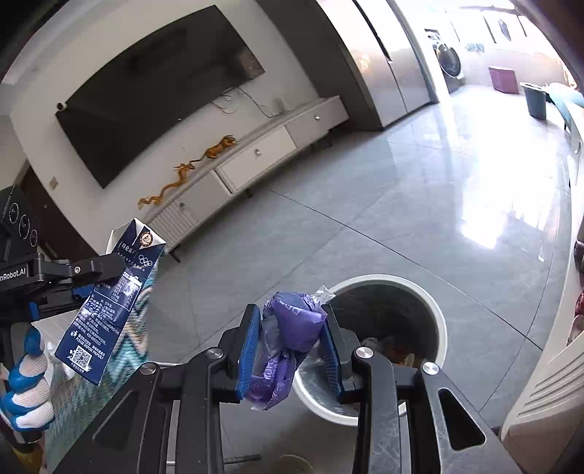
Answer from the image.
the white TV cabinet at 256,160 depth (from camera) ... 1499 mm
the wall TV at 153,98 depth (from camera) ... 1129 mm
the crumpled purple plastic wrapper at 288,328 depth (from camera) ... 112 mm
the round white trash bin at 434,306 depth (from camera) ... 277 mm
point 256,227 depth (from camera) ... 1301 mm
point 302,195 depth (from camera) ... 1305 mm
